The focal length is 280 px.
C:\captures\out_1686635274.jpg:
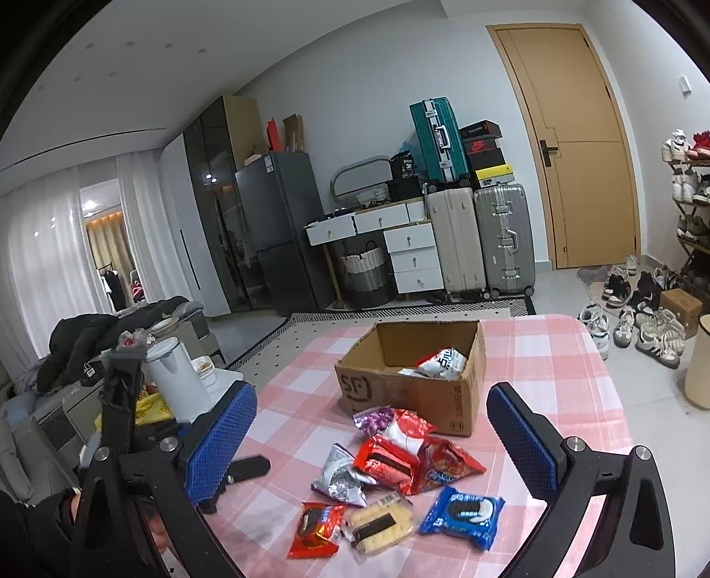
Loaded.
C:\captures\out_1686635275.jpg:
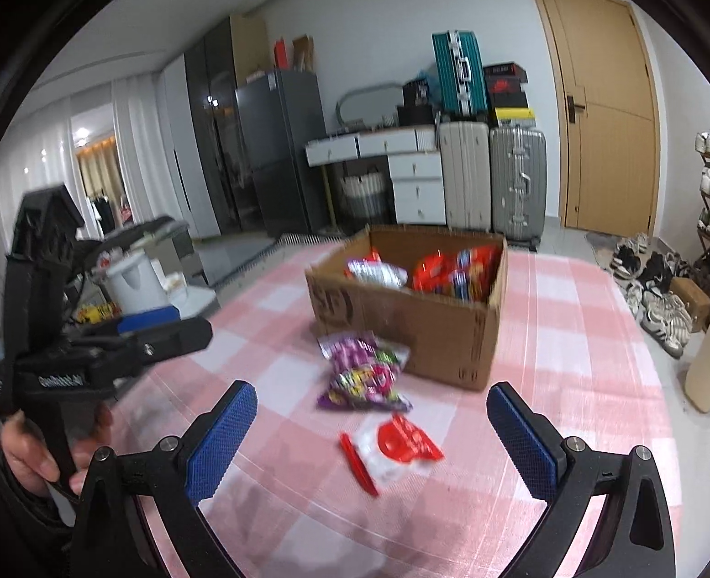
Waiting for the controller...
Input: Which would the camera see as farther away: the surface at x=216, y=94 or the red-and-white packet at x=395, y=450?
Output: The surface at x=216, y=94 is more distant.
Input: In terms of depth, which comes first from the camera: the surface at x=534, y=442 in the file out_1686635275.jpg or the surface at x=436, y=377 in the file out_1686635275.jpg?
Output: The surface at x=534, y=442 in the file out_1686635275.jpg, it seems.
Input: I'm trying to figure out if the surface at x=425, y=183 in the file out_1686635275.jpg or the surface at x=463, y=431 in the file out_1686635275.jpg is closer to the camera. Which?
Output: The surface at x=463, y=431 in the file out_1686635275.jpg, by the look of it.
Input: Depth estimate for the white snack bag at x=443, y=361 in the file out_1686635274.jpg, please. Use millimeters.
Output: Roughly 397mm from the viewpoint.
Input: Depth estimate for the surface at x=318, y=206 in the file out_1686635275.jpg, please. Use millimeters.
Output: Somewhere near 2267mm.
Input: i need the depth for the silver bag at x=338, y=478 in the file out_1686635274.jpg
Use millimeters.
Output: 264mm, roughly.
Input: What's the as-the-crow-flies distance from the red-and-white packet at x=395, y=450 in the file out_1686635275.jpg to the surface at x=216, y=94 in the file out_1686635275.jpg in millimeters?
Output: Looks like 2922mm.
